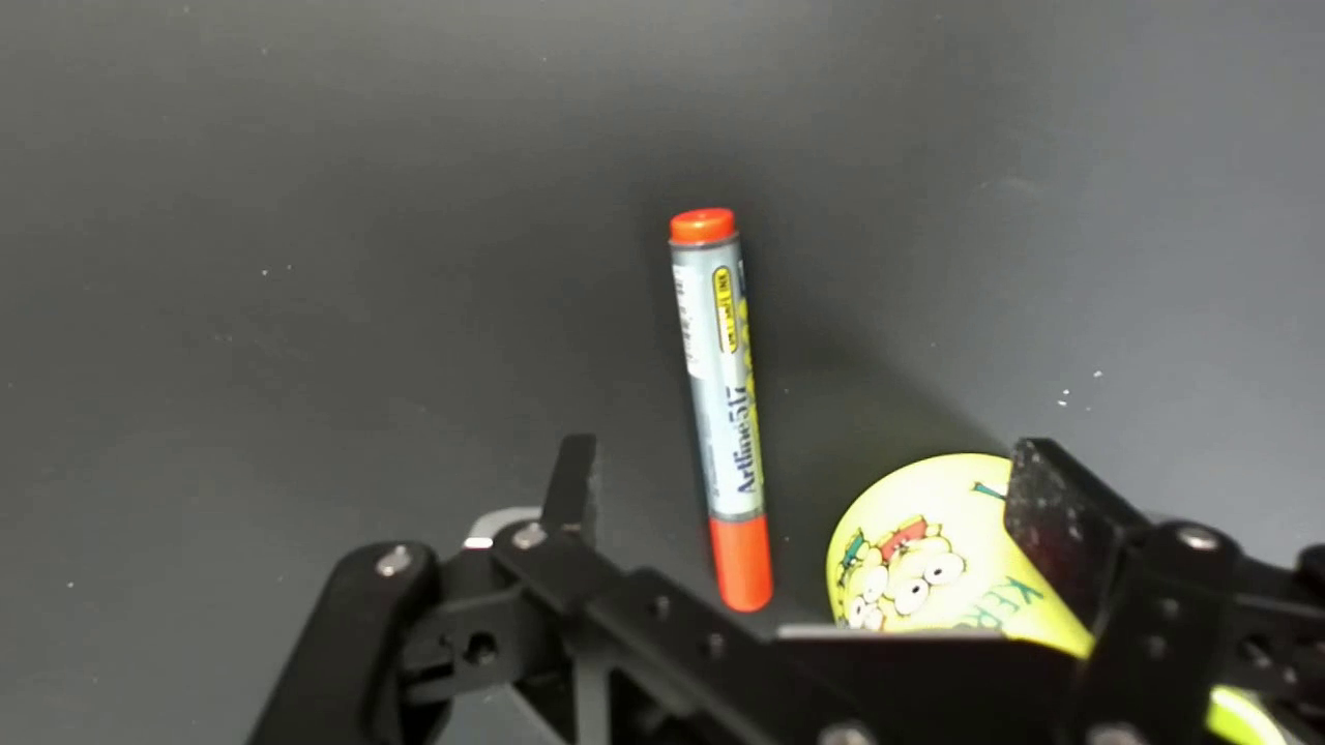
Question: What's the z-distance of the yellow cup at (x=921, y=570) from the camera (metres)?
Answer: 0.20m from the camera.

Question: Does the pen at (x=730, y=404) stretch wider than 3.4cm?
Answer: No.

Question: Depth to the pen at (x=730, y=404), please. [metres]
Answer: 0.22m from the camera.

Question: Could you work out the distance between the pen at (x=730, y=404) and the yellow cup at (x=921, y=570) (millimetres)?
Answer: approx 68mm

